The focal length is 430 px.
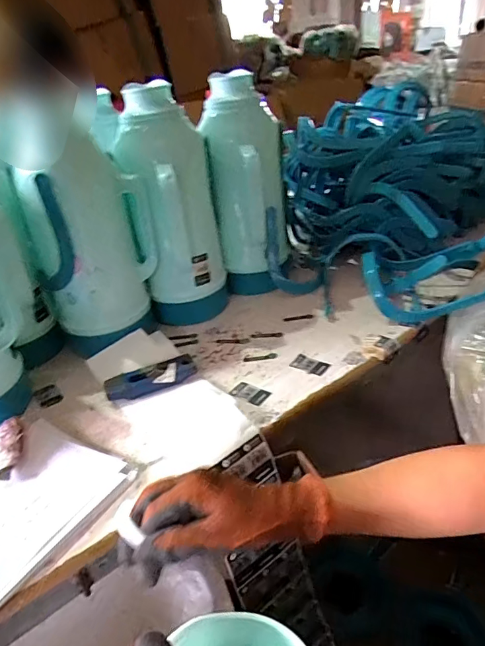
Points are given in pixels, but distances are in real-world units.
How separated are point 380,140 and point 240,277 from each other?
37.5cm

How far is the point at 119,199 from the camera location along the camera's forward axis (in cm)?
68.4

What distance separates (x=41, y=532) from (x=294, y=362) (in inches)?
15.38

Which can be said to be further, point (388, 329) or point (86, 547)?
point (388, 329)

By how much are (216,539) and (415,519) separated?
6.67 inches

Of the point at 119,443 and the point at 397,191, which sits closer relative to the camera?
the point at 119,443

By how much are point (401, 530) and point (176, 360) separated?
0.395 metres

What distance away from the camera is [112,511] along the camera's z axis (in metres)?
0.457

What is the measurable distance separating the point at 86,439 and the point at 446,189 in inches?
32.85

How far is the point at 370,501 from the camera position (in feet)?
1.162

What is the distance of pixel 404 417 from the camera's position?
1.401 meters

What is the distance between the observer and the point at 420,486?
361 mm

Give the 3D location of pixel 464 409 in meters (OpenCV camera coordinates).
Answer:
(0.329, 0.128, 0.639)

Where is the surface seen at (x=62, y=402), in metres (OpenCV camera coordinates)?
(-0.271, 0.120, 0.648)

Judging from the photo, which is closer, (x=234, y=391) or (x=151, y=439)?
(x=151, y=439)

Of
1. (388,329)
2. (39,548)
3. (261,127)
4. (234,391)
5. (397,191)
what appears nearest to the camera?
(39,548)

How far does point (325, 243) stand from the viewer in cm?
96.4

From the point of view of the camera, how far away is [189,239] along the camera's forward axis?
72.7 cm

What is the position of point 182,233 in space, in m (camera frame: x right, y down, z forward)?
(-0.099, -0.148, 0.713)

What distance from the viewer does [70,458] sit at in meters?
0.520

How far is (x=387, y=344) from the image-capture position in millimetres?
678

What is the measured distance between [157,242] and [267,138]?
29.2 cm

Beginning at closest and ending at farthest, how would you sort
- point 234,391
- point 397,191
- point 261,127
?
1. point 234,391
2. point 261,127
3. point 397,191
